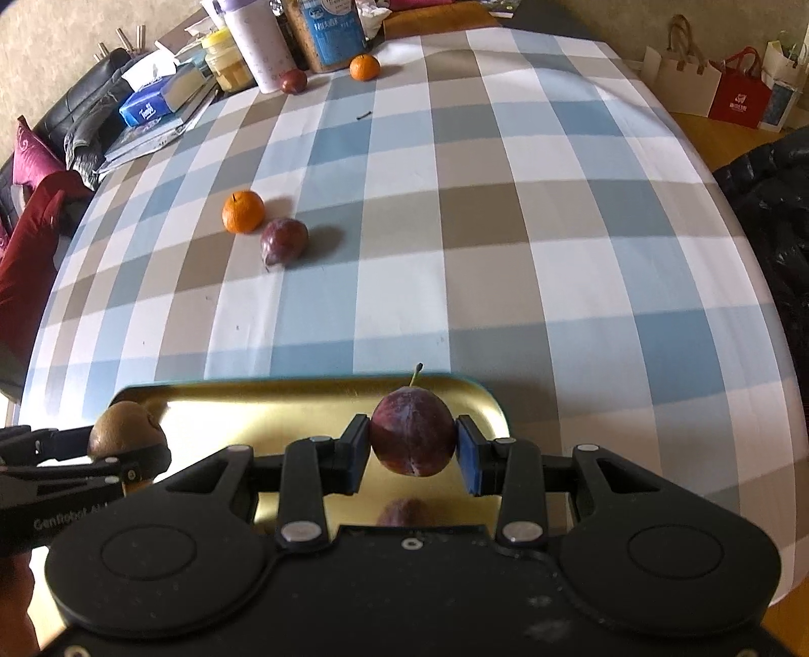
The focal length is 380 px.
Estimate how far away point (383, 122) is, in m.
0.351
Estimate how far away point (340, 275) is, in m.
0.278
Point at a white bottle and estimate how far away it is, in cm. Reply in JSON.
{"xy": [258, 43], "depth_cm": 36.2}
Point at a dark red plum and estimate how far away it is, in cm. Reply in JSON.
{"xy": [412, 438], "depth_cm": 12.5}
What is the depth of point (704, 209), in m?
0.247
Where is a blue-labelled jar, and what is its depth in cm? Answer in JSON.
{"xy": [330, 34], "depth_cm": 37.0}
